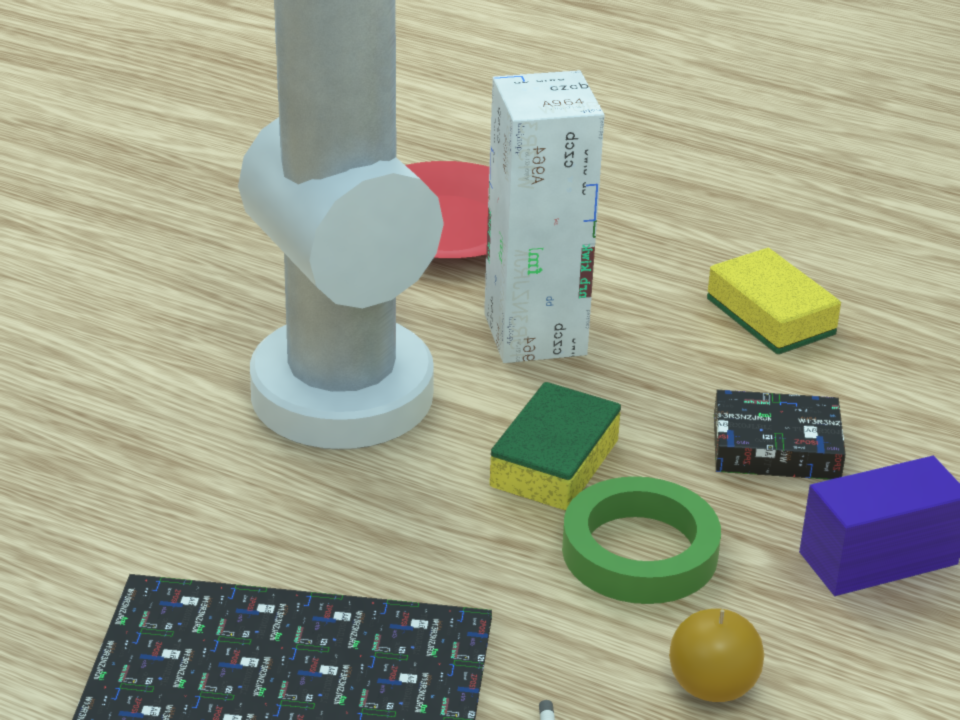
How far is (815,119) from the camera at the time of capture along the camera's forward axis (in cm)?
194.3

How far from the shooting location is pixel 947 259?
173.7cm

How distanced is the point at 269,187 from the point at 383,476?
0.227 metres

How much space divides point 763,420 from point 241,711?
46.8cm

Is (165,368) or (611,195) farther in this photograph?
(611,195)

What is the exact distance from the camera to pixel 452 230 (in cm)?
174.6

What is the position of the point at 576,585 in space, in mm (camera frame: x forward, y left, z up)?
(1374, -66, -155)

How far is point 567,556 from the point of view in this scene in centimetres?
138.6

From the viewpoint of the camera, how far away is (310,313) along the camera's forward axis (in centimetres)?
145.8

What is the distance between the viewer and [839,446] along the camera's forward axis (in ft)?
4.823

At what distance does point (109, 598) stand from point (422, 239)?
1.092 feet

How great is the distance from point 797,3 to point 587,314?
0.726 meters

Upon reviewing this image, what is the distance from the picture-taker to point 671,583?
135.3 cm

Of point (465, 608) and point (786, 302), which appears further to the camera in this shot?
point (786, 302)

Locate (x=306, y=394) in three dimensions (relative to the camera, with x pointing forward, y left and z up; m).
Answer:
(1.488, 0.129, -0.026)

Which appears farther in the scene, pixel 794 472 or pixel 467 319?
pixel 467 319

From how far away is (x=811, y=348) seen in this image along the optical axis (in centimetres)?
161.9
